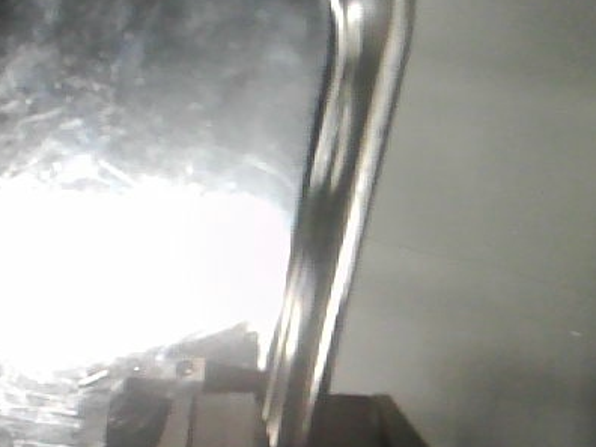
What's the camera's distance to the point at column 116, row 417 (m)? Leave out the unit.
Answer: 0.169
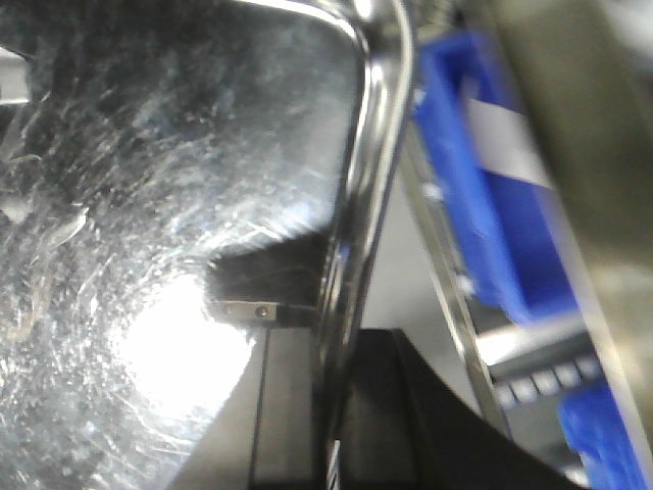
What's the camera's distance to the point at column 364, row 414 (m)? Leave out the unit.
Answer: 0.083
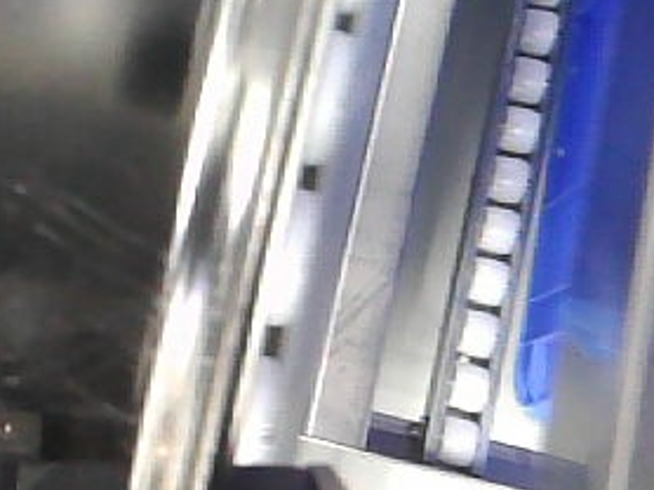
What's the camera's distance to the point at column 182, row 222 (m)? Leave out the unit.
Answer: 0.185
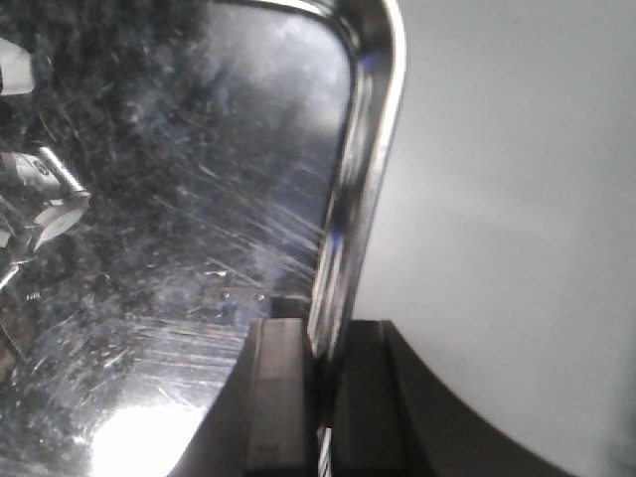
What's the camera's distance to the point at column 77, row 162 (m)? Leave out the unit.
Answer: 0.151
